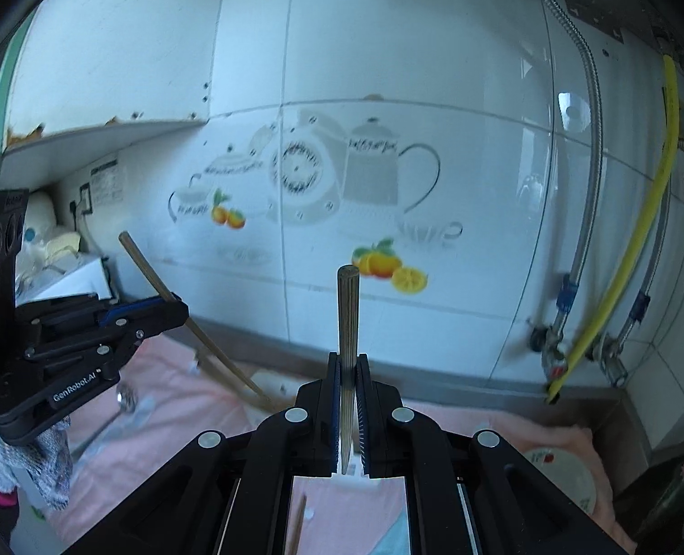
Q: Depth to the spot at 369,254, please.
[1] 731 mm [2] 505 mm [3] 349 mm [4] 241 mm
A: 3
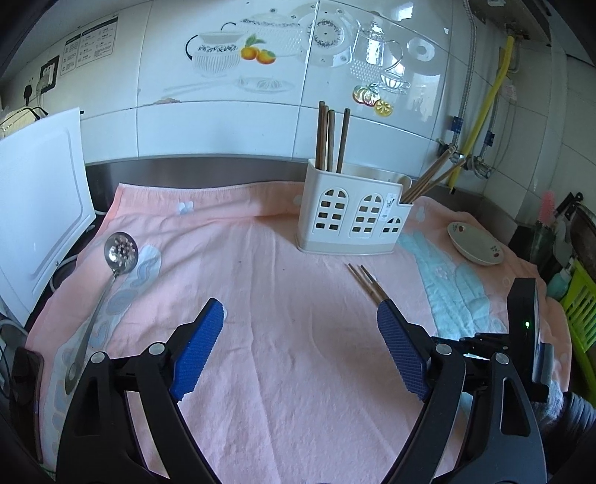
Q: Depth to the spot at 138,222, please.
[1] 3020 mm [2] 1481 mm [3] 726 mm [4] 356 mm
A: 4
